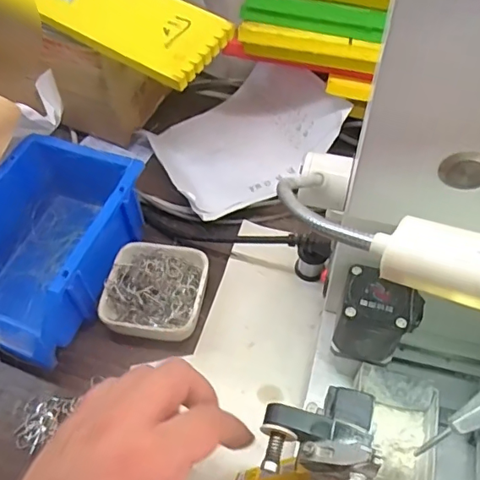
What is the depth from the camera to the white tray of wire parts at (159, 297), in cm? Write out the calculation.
Edge pixels: (101, 294), (204, 294)
Actual size across the view ≈ 8.9 cm
Apparent size = 204 − 101 = 103 px
Focal length ≈ 510 px
Distance from the camera = focal length × actual size ÷ apparent size = 510 × 8.9 ÷ 103 = 44.1 cm
